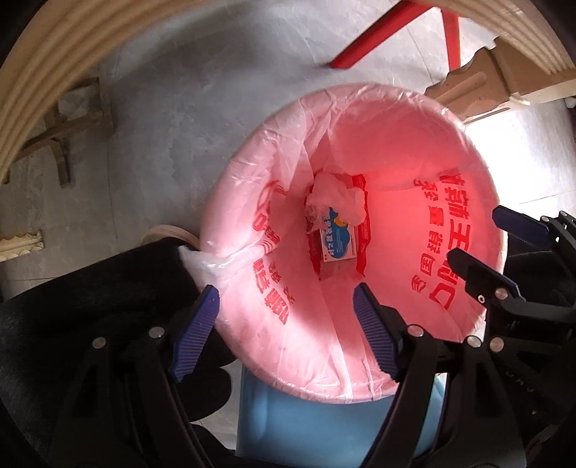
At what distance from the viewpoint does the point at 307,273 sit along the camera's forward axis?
13.69 inches

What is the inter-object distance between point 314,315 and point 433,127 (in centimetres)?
24.1

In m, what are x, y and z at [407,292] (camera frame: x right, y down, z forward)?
(0.150, 0.076, 0.241)

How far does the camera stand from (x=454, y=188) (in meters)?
0.170

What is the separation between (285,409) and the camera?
215mm

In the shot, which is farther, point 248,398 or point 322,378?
point 248,398

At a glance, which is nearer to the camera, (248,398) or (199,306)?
(199,306)

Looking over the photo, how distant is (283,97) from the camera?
365 mm

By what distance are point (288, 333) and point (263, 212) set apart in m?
0.124

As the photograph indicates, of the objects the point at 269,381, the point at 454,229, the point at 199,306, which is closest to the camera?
the point at 199,306

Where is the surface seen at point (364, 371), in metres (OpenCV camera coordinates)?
(0.074, 0.136, 0.175)

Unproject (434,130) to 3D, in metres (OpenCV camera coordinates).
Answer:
(0.113, -0.078, 0.130)

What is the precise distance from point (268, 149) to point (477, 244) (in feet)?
0.693

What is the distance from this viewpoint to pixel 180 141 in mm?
375

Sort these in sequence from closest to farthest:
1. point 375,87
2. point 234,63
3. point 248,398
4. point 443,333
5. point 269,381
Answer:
1. point 375,87
2. point 269,381
3. point 443,333
4. point 248,398
5. point 234,63

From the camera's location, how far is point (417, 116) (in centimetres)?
12.5

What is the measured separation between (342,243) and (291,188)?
16.5 centimetres

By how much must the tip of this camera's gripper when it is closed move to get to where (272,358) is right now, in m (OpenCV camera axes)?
(-0.013, 0.066, 0.026)

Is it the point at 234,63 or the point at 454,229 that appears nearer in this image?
the point at 454,229

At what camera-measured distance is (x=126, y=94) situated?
35.2 centimetres

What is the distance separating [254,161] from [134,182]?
0.412m

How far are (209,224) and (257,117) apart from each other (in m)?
0.322

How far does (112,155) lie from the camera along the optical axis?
375 millimetres

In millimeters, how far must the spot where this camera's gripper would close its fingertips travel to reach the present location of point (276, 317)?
87

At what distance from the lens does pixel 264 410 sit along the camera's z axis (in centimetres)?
21.0

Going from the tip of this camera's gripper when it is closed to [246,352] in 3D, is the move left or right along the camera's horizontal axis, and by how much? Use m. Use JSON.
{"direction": "left", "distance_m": 0.030}

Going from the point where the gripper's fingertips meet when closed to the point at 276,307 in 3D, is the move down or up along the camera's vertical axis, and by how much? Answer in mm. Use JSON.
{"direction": "down", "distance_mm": 42}
